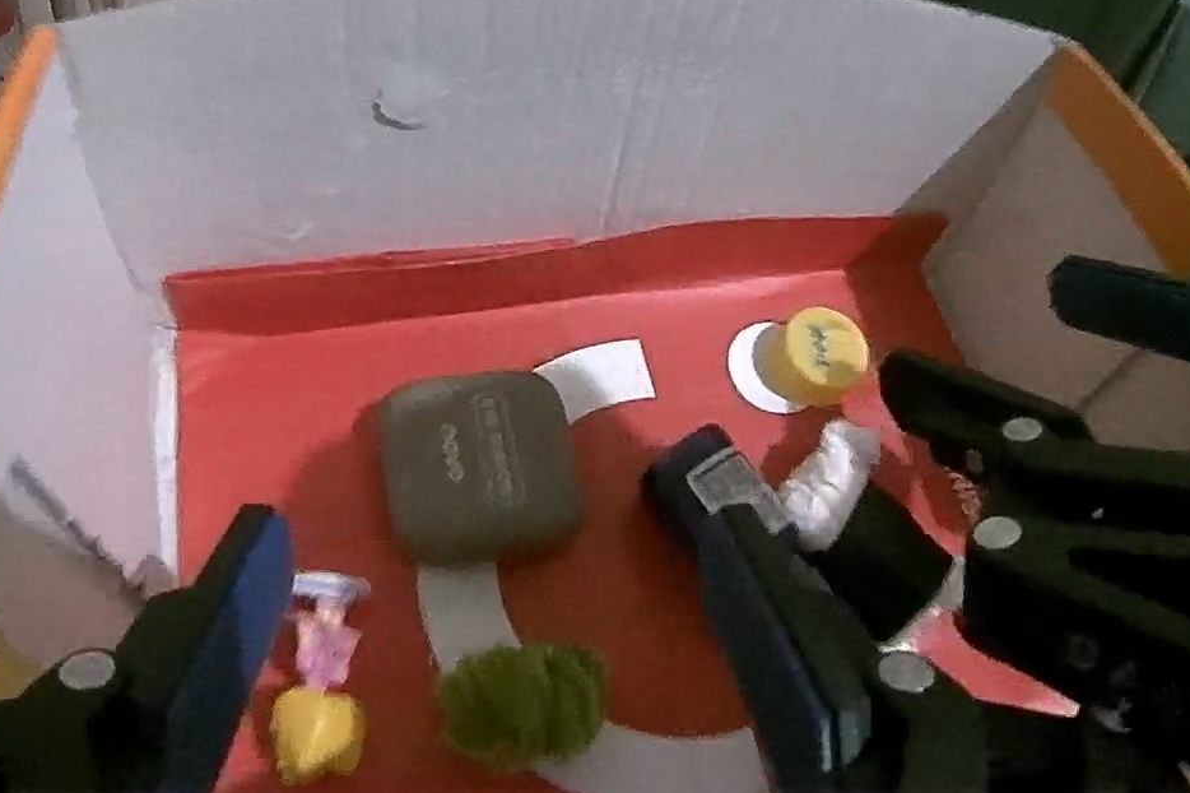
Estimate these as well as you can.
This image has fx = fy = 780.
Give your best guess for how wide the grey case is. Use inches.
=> 1.8 inches
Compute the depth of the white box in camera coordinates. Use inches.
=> 7.1 inches
